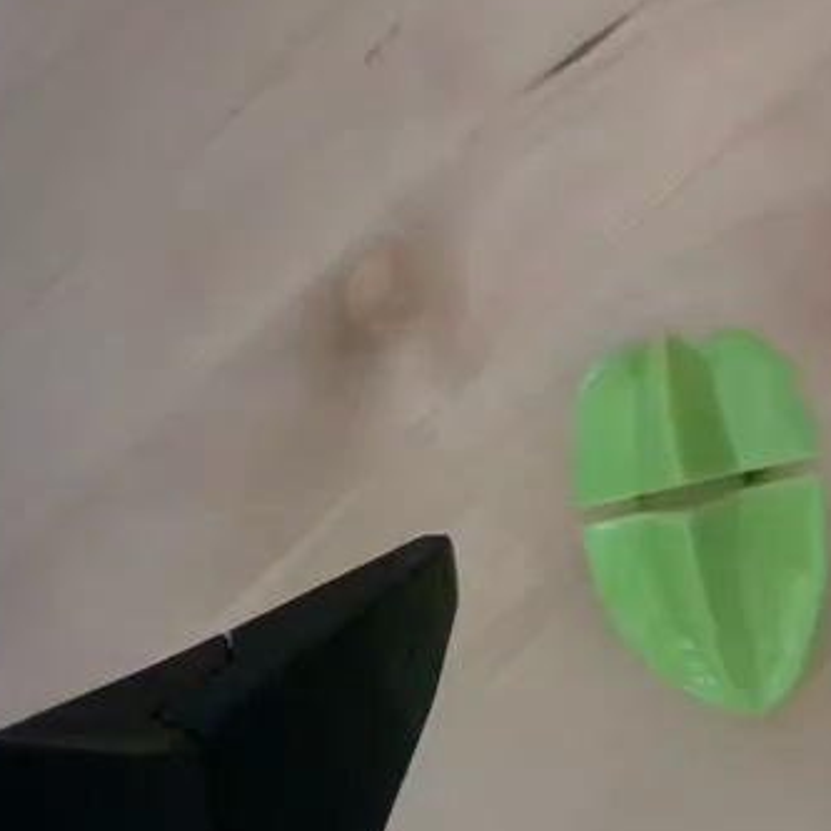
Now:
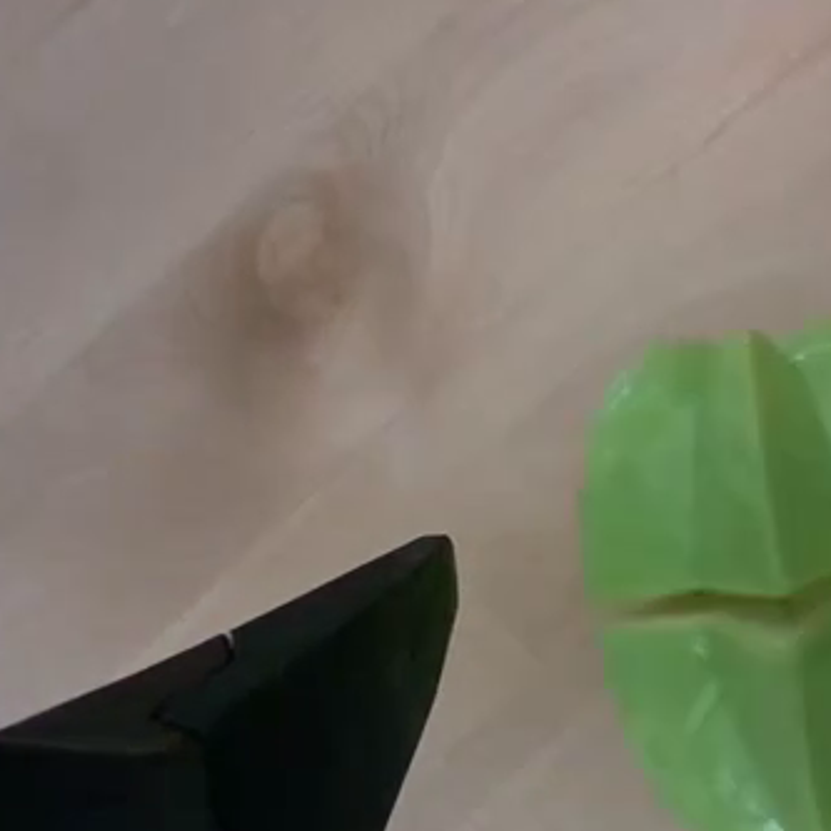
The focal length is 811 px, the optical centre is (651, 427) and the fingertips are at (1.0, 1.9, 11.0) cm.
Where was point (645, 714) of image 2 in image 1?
[606, 584]
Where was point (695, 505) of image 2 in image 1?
[635, 444]
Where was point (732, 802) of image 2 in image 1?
[660, 629]
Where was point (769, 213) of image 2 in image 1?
[697, 258]
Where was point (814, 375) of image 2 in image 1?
[713, 362]
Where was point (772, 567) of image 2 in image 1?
[675, 476]
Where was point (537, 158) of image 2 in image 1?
[540, 222]
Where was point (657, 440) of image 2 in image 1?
[613, 406]
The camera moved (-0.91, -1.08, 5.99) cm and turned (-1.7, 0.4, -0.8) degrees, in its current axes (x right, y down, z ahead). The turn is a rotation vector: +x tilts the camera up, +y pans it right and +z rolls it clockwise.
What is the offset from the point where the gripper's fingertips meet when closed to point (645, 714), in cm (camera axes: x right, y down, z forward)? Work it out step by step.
Same point in image 1: (606, 584)
Lens distortion: small
Without the rotation = (606, 584) rotated by (1.7, -0.4, 0.8) degrees = (599, 559)
Parallax in y = 559 - 714 = -155 px
Pixels from centre = 559 - 427 = 132 px
Depth = (focal length * move down - pixels from centre * move ahead) / parallax = (811 * (-1.08) - 132 * 5.99) / (-155) = (-875.88 - 790.68) / (-155) = -1666.56 / (-155) = 10.8 cm
Right of the camera = (x - centre x) * depth / focal length = (645 - 651) * 10.8 / 811 = -0.1 cm
Down from the camera = (y - centre y) * depth / focal length = (714 - 427) * 10.8 / 811 = 3.8 cm
From the fingertips = (right, down, depth) - fingertips = (-0.1, 3.8, 10.8) - (1.0, 1.9, 11.0) = (-1.1, 1.9, -0.2) cm
Would the fingertips close on that exact spot? maybe
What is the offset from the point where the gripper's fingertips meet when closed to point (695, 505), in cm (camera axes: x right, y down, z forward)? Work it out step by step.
Same point in image 1: (635, 444)
Lens distortion: small
Without the rotation = (635, 444) rotated by (1.7, -0.4, 0.8) degrees = (629, 420)
Parallax in y = 420 - 505 = -85 px
Pixels from centre = 420 - 427 = -7 px
Depth = (focal length * move down - pixels from centre * move ahead) / parallax = (811 * (-1.08) - (-7) * 5.99) / (-85) = (-875.88 - (-41.93)) / (-85) = -833.95 / (-85) = 9.8 cm
Right of the camera = (x - centre x) * depth / focal length = (695 - 651) * 9.8 / 811 = 0.5 cm
Down from the camera = (y - centre y) * depth / focal length = (505 - 427) * 9.8 / 811 = 0.9 cm
From the fingertips = (right, down, depth) - fingertips = (0.5, 0.9, 9.8) - (1.0, 1.9, 11.0) = (-0.5, -1.0, -1.2) cm
Would the fingertips close on that exact spot? maybe
